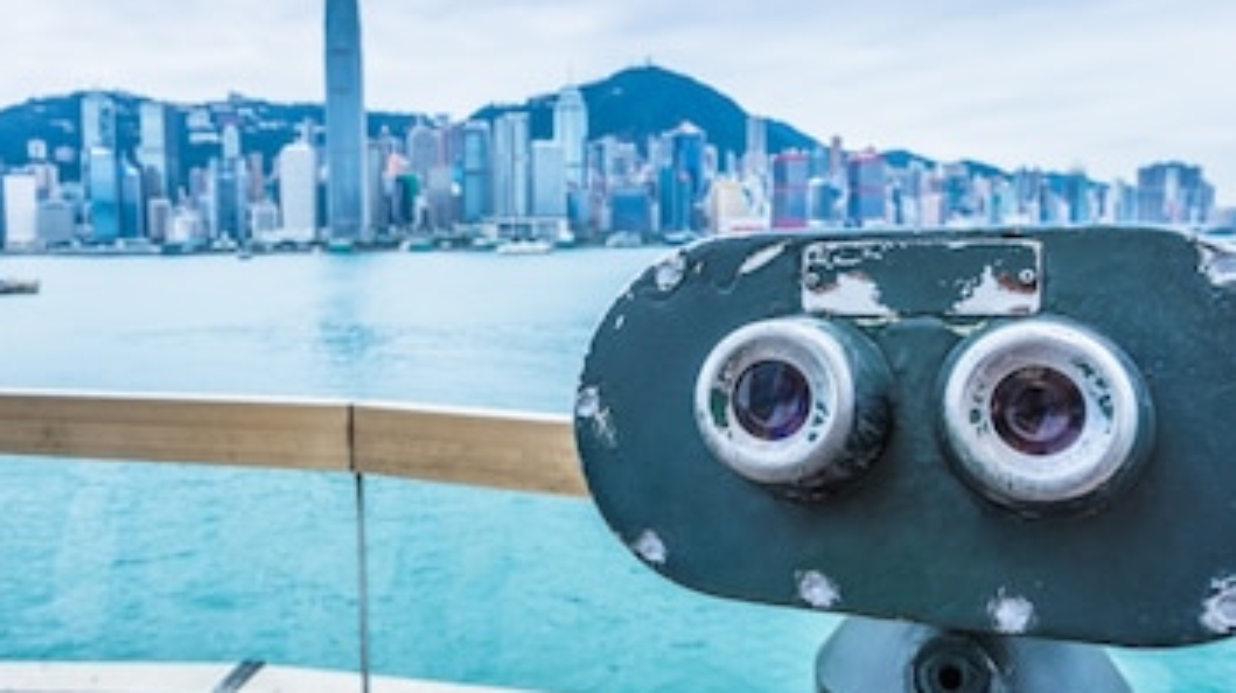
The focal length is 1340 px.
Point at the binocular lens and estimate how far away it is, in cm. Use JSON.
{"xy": [793, 404], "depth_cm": 37.3}
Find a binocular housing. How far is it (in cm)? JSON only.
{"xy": [982, 432], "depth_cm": 34.6}
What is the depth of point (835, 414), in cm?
35.4
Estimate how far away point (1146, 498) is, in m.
0.349
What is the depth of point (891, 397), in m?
0.364
